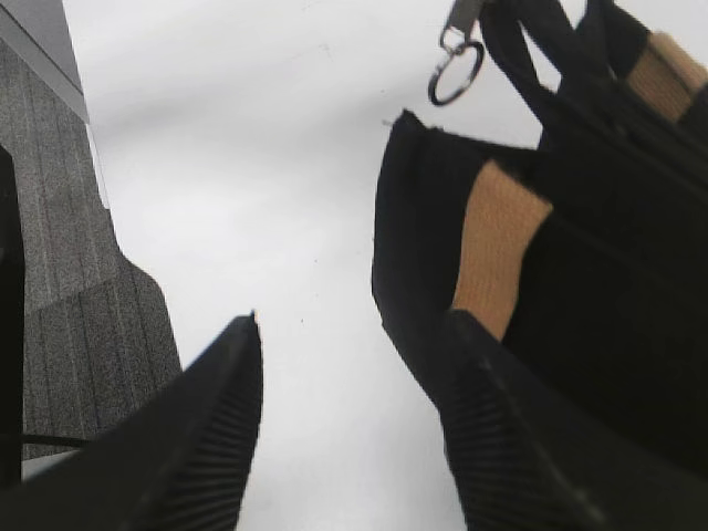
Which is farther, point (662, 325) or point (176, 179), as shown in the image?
point (176, 179)

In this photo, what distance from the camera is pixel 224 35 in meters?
0.487

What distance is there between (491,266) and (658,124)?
67mm

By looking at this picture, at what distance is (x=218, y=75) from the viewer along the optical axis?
46.8 cm

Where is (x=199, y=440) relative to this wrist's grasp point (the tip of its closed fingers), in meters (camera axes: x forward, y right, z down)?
(-0.047, -0.020, 0.001)

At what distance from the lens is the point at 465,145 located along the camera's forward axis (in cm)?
18.2

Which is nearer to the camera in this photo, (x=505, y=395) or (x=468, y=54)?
(x=505, y=395)

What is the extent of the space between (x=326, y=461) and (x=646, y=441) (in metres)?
0.184

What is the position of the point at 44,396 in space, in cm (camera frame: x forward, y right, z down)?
(119.6, -68.1, 33.0)

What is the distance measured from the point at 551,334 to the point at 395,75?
0.290 meters

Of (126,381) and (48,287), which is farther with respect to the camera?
(48,287)

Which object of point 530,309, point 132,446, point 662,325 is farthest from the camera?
point 530,309

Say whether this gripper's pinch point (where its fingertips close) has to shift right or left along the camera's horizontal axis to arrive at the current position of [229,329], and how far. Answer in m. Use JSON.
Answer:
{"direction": "left", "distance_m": 0.024}

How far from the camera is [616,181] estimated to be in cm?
16.6

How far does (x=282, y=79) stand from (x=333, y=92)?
4.8cm

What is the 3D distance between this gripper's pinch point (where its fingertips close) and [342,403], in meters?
0.220

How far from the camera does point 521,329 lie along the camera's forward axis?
0.199 metres

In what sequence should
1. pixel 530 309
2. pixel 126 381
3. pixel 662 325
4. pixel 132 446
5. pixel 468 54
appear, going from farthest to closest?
pixel 126 381 > pixel 468 54 > pixel 530 309 > pixel 662 325 > pixel 132 446

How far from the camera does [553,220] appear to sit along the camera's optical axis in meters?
0.168

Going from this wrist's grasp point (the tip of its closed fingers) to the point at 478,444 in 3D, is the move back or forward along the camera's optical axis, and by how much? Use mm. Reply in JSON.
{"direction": "back", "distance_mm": 29}

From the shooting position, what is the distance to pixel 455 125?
396mm

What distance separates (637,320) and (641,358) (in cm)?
1.4

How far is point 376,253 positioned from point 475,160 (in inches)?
3.73

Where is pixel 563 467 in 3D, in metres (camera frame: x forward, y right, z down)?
(0.067, 0.025, 0.027)

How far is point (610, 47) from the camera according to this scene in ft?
0.661

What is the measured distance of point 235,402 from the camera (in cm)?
9.5

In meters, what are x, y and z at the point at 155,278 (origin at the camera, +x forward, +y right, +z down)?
(0.401, -0.148, 0.024)
